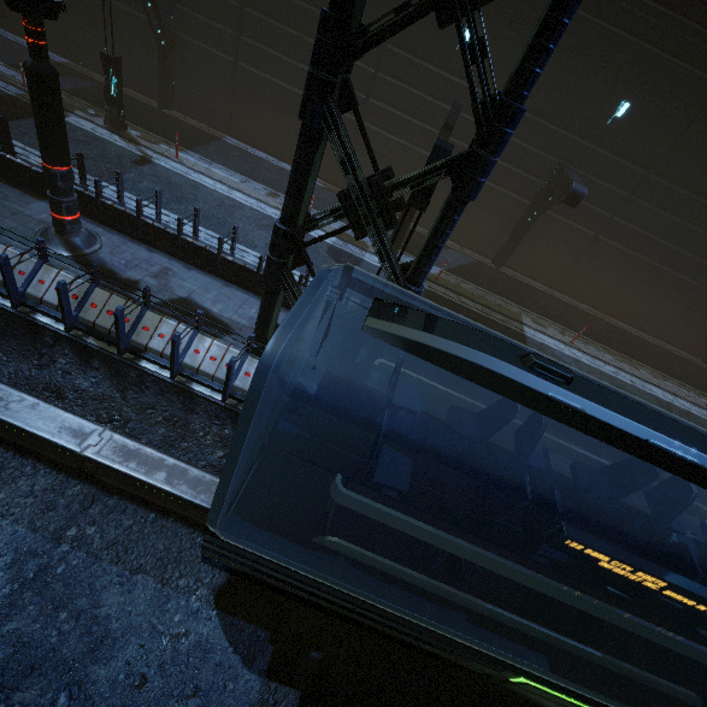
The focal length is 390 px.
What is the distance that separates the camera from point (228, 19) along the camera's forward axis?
16448 millimetres

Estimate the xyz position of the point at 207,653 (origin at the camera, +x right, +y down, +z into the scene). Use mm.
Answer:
(-2380, 4901, 6142)

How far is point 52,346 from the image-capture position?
824 centimetres

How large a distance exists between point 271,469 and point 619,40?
60.9 feet

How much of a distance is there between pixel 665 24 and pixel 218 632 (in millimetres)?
21715

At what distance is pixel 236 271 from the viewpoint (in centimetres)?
1103

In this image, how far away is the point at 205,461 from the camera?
323 inches

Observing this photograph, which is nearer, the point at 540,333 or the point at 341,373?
the point at 341,373

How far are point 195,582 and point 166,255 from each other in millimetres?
8564

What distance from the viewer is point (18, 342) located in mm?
8232

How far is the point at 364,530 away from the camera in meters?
5.95

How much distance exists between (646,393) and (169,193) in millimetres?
19587

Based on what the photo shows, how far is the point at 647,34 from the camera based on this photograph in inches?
542

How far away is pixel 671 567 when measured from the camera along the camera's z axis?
4.06 metres

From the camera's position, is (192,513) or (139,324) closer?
(192,513)

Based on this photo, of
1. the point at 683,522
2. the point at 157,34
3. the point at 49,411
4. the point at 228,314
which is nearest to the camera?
the point at 683,522

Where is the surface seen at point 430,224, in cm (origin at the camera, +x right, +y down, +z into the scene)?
(387, -645, 1958)

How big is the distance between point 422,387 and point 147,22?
21378 millimetres

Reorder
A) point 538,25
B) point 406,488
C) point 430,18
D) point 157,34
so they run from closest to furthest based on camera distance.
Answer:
1. point 406,488
2. point 538,25
3. point 430,18
4. point 157,34

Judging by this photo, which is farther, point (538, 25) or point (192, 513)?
point (192, 513)

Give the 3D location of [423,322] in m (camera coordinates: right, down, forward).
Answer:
(0.68, -0.30, 3.75)

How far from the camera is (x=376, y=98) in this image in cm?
1698

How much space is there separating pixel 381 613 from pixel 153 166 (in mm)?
16133
